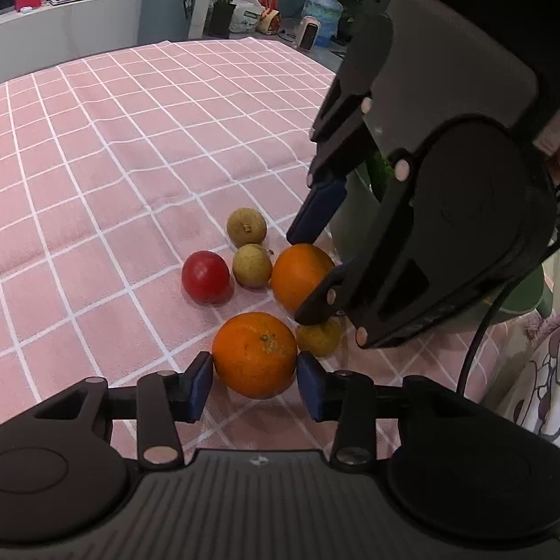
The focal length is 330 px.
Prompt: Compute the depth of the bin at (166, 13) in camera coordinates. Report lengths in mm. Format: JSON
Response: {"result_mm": 1018}

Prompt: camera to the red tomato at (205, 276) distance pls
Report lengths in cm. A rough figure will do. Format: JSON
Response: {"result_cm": 18}

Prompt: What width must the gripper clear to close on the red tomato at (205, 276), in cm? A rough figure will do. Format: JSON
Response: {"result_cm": 3}

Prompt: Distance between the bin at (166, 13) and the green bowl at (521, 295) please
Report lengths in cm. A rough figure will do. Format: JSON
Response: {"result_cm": 155}

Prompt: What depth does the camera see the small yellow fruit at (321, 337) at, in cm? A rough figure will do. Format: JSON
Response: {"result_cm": 18}

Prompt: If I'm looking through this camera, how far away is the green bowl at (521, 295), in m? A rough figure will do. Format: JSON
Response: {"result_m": 0.18}

